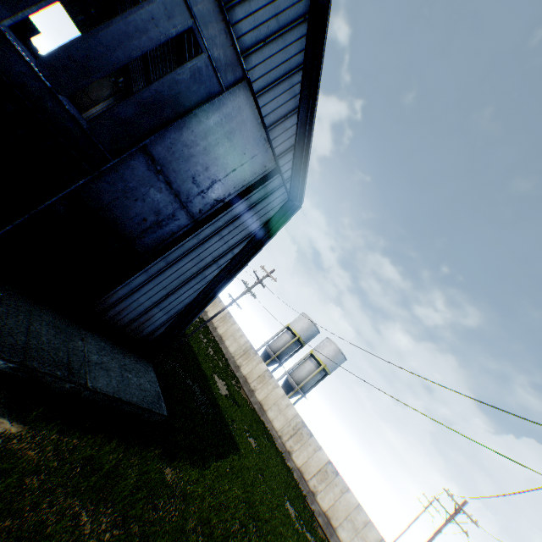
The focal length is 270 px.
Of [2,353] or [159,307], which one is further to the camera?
[159,307]

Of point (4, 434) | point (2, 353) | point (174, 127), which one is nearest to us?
point (4, 434)

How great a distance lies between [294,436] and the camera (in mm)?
27078

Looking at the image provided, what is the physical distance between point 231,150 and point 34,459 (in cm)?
1088

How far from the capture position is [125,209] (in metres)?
9.82

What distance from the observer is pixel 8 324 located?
770 centimetres

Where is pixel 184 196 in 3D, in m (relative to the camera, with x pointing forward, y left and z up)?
(10.71, 3.43, 2.93)

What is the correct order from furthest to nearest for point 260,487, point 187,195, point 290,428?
point 290,428, point 260,487, point 187,195

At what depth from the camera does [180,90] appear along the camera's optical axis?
8.70 meters

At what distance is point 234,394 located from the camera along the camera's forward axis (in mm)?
25703

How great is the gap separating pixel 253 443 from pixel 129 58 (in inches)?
977

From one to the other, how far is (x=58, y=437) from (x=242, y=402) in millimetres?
20898

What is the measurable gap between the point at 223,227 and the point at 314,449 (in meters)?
24.1

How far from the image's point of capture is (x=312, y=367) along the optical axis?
121 ft

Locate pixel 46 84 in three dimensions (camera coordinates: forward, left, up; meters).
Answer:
(7.08, 5.87, 4.88)

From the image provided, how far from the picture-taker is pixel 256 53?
9.45 m

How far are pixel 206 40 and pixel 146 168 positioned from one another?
4.38 m

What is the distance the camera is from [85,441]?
797 cm

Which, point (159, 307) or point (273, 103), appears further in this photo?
point (159, 307)

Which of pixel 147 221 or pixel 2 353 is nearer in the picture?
pixel 2 353

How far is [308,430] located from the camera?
88.5ft

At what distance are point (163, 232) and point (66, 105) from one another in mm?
4811

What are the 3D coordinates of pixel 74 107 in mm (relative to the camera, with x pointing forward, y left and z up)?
(7590, 5514, 4566)
